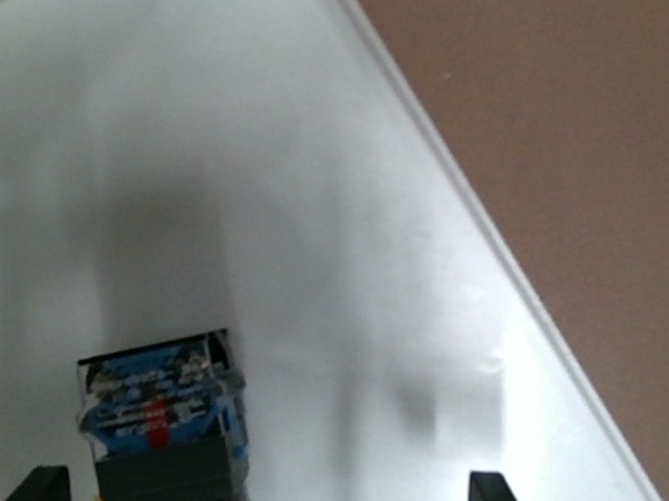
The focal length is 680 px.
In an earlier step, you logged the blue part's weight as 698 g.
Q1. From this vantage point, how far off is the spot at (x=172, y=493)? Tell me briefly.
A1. 6.3 inches, roughly.

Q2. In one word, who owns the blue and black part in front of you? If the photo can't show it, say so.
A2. Unknown.

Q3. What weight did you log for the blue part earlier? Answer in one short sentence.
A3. You logged a weight of 698 g.

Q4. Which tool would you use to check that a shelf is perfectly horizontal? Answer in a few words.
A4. A spirit level.

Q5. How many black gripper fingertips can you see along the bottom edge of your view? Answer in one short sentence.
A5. You can see two black gripper fingertips.

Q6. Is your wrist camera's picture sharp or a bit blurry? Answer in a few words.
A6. A bit blurry.

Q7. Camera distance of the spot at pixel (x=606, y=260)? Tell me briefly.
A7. The spot at pixel (x=606, y=260) sits about 10.3 inches away.

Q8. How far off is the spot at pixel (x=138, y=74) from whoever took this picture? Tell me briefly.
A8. Maybe 7.5 inches.

